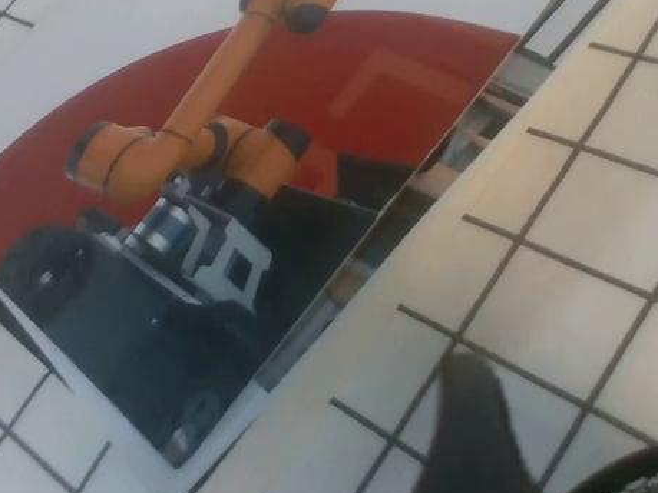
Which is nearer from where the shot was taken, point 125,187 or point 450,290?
point 450,290

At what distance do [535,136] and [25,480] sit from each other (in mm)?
233

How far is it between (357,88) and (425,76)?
0.03 m

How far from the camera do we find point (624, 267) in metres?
0.28

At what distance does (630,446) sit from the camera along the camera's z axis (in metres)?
0.25

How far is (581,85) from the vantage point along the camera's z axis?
31.5 centimetres

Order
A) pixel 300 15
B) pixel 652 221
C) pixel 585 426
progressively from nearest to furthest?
pixel 585 426 → pixel 652 221 → pixel 300 15

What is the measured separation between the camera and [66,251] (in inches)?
12.90

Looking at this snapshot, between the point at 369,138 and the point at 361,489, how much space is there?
11.6 cm

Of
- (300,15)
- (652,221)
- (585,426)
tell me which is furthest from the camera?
(300,15)

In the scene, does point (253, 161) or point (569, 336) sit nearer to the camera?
point (569, 336)

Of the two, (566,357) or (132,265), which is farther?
(132,265)

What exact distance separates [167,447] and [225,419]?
0.070 feet

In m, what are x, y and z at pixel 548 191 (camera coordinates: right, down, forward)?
(0.076, -0.019, 0.302)

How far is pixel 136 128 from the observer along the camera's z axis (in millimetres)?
342

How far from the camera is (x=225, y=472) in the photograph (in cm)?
26.9

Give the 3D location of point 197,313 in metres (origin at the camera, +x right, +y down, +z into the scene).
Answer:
(-0.044, 0.022, 0.291)

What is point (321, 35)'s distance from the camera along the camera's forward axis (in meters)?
0.32

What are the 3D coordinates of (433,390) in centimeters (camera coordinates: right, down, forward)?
(3.4, 4.8, 28.6)

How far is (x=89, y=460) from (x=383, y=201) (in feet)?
0.50

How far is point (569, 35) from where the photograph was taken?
0.28 m

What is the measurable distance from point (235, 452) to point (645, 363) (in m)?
0.13

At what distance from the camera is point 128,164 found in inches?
13.14
